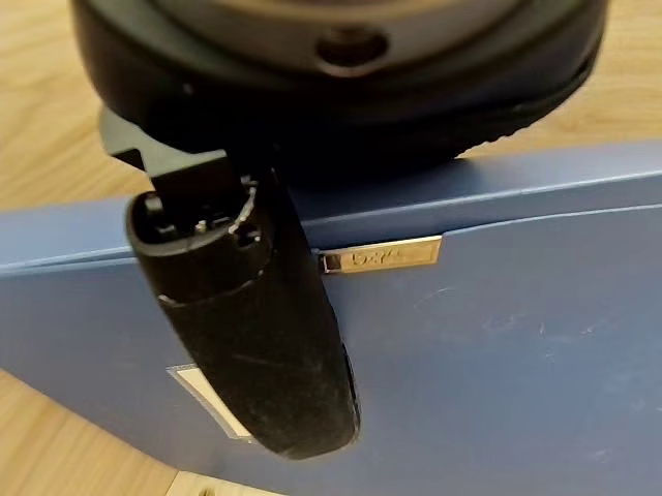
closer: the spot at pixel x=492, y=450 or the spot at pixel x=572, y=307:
The spot at pixel x=572, y=307
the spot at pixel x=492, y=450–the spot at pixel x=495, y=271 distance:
0.102 m
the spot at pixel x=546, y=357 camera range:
0.098 m
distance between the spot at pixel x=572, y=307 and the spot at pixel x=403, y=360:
0.050 m
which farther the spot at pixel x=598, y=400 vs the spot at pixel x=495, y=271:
The spot at pixel x=598, y=400
